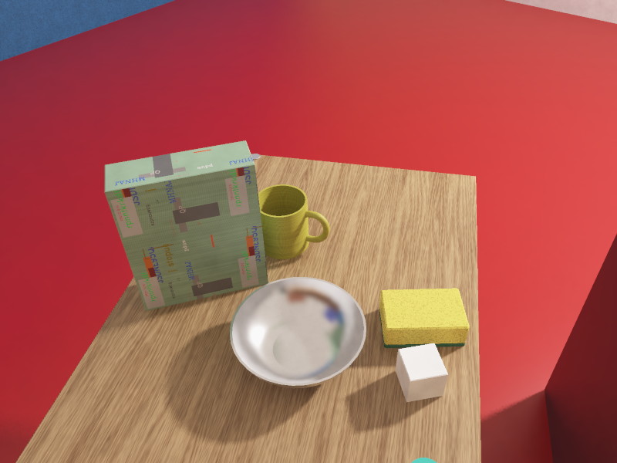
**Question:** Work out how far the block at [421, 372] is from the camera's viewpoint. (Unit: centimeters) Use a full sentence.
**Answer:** In this image, the depth of the block at [421, 372] is roughly 61.6 cm.

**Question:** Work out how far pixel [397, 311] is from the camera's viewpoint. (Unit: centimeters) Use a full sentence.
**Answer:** In this image, the depth of pixel [397, 311] is roughly 69.1 cm.

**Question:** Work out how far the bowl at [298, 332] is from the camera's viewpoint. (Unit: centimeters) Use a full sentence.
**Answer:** In this image, the depth of the bowl at [298, 332] is roughly 71.5 cm.

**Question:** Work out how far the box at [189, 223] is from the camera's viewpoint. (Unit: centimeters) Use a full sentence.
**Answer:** In this image, the depth of the box at [189, 223] is roughly 67.9 cm.

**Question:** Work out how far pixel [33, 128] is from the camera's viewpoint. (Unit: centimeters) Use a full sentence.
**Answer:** In this image, the depth of pixel [33, 128] is roughly 238.5 cm.

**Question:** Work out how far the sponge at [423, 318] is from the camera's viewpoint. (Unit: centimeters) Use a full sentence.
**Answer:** In this image, the depth of the sponge at [423, 318] is roughly 68.2 cm.

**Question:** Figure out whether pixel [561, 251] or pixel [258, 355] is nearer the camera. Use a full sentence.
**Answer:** Between pixel [561, 251] and pixel [258, 355], the nearer to the camera turns out to be pixel [258, 355].

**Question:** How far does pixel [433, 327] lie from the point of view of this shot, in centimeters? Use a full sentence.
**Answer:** Relative to the camera, pixel [433, 327] sits at a depth of 67.1 cm.

